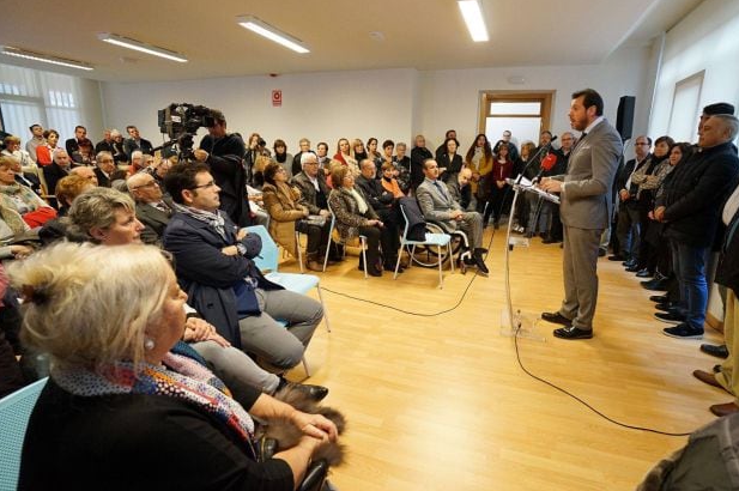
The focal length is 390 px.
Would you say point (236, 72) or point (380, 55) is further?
point (236, 72)

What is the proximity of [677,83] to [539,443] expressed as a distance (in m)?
5.55

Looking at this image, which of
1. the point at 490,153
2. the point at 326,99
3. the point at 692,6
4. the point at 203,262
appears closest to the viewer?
the point at 203,262

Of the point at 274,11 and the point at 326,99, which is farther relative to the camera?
the point at 326,99

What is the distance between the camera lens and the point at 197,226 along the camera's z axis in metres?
1.85

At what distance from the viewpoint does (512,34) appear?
16.6 feet

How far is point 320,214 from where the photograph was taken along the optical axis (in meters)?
4.53

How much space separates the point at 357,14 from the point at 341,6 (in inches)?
12.2

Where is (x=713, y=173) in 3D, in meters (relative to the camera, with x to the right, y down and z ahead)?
(2.25, -0.47, 2.52)

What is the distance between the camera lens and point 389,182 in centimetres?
484

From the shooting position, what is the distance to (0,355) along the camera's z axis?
1.35 meters

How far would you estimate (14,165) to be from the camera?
3007 millimetres

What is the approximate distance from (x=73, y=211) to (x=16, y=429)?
3.48 feet

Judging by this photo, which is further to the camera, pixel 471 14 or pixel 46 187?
pixel 46 187

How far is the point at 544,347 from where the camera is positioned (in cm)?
263

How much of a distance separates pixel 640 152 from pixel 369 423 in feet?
15.2

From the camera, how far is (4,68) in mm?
8152

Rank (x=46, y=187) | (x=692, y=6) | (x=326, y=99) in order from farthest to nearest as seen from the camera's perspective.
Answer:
(x=326, y=99)
(x=46, y=187)
(x=692, y=6)

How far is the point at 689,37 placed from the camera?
15.5ft

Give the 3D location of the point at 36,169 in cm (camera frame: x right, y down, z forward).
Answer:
(-495, -113, 581)

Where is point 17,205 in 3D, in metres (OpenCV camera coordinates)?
(-2.73, -0.31, 3.03)

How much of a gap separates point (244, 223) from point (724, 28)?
495 centimetres

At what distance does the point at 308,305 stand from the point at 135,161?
3.98 metres
